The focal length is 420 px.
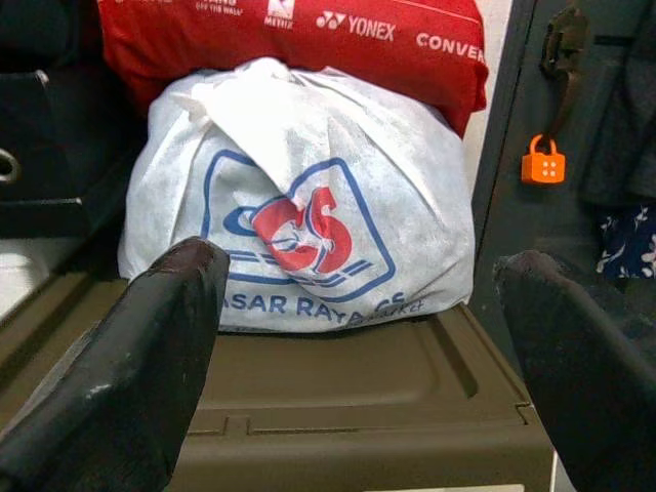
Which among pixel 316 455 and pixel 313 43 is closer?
pixel 316 455

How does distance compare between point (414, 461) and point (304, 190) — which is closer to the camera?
point (414, 461)

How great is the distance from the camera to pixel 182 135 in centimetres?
33.2

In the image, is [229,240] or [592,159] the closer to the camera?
[229,240]

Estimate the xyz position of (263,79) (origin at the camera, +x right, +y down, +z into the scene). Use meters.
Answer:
(-0.055, -0.140, 0.356)

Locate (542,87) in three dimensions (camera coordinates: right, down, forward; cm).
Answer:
(34.4, -24.7, 66.3)

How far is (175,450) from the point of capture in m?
0.071

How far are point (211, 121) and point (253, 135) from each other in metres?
0.044

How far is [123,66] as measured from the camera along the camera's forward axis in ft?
1.283

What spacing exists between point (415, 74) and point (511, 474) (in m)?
0.324

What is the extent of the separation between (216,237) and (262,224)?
39 millimetres

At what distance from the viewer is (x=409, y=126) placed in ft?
1.201

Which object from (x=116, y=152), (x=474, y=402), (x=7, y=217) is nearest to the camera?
(x=474, y=402)

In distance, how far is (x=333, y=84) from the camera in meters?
0.368

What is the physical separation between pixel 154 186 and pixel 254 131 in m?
0.094

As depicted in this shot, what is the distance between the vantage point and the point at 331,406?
0.282 metres

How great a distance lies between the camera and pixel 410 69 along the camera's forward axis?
0.377m

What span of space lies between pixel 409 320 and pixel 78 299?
0.996ft

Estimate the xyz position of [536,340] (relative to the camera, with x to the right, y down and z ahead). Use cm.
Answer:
(4.2, 2.0, 8.4)

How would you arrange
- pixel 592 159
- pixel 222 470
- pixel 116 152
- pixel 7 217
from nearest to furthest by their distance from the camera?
pixel 222 470 → pixel 7 217 → pixel 116 152 → pixel 592 159

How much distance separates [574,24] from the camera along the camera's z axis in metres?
0.618

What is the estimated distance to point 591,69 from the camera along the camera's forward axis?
654mm
